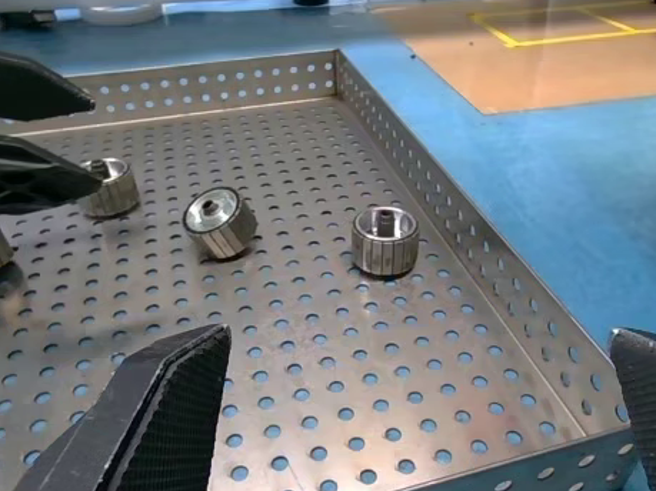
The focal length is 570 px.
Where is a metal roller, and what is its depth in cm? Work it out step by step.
Position in the image: (383, 233)
Edge pixels: (385, 207), (385, 276)
Span in the image = 276 - 207 = 69 px
Actual span ≈ 3.5 cm
Distance = focal length × actual span / span in the image = 570 × 3.5 / 69 = 28.9 cm
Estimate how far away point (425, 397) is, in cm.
22.6
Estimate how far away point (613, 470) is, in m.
0.181
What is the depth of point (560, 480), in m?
0.174
